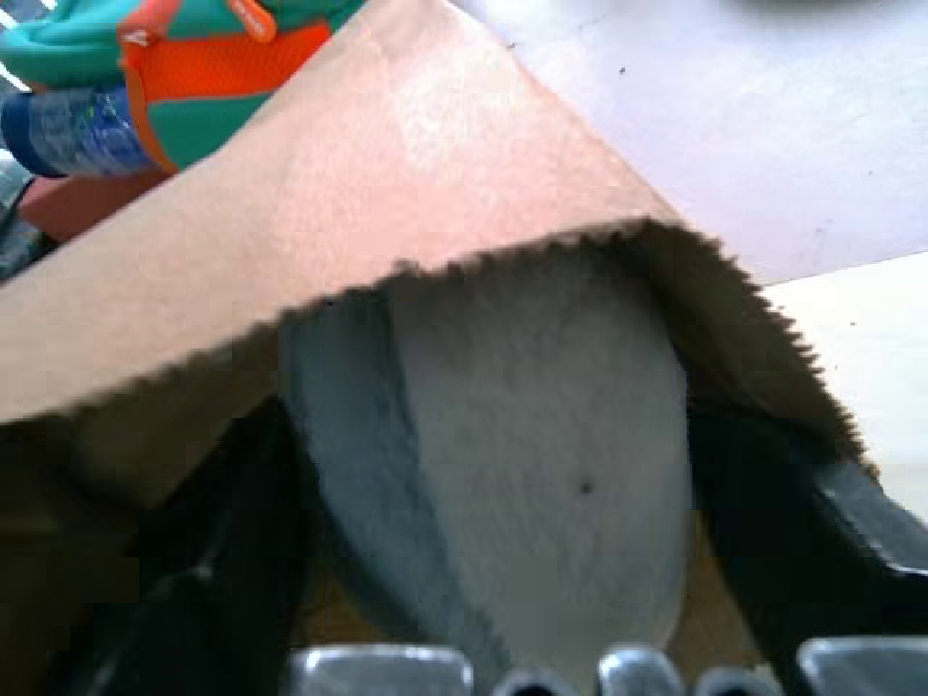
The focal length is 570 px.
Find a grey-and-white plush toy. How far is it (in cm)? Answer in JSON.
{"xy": [490, 412], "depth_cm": 6.8}
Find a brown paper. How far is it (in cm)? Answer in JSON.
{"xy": [411, 152], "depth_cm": 7.3}
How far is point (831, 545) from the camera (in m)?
0.06
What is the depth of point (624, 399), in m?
0.07
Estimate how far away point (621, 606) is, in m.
0.07
